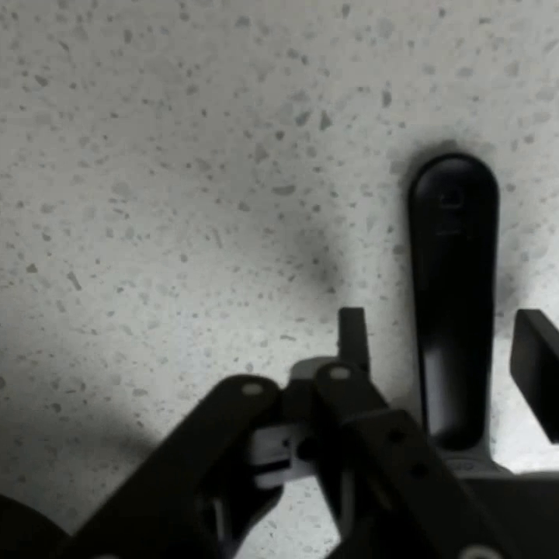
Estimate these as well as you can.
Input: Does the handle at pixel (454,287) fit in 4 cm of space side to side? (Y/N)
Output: Y
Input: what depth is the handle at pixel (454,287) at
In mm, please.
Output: Roughly 155 mm
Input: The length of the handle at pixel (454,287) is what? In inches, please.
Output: Roughly 3.4 in
